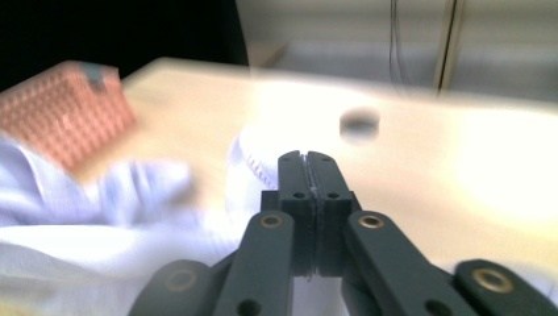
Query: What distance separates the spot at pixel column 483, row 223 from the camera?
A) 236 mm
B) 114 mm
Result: A
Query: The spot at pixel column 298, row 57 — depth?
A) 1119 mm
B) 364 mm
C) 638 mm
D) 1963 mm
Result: D
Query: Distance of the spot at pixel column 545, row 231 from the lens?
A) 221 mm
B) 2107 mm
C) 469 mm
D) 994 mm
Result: A
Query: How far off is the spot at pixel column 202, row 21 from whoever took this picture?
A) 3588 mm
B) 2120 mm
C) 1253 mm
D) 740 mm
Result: C
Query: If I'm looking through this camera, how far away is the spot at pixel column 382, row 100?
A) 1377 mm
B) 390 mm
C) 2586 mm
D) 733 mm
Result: B
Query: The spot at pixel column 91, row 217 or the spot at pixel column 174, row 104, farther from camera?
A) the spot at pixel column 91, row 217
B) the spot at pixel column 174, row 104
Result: B
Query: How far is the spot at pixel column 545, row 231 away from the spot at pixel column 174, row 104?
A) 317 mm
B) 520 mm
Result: B
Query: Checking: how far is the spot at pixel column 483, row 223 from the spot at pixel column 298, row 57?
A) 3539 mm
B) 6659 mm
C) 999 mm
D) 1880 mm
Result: D
